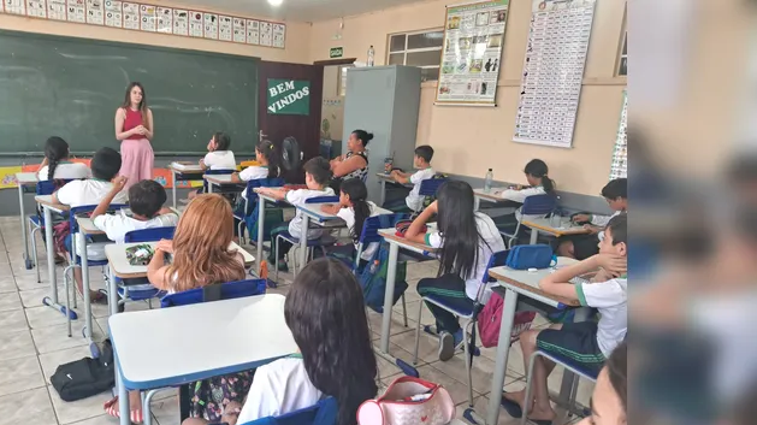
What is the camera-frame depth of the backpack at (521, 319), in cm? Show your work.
Edges: (503, 299), (481, 343)
Physical span across the line of sight ≈ 22.2 cm
Span in the image = √((503 − 481)² + (343 − 299)²) = 49 px
Focal length ≈ 530 px
Distance from the camera = focal length × physical span / span in the image = 530 × 22.2 / 49 = 240.1 cm
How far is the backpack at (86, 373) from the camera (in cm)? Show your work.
Edges: (55, 389), (113, 356)
Physical span across the line of sight ≈ 32.0 cm
Span in the image = √((113 − 55)² + (389 − 356)²) = 67 px
Distance from the camera = focal length × physical span / span in the image = 530 × 32.0 / 67 = 253.1 cm
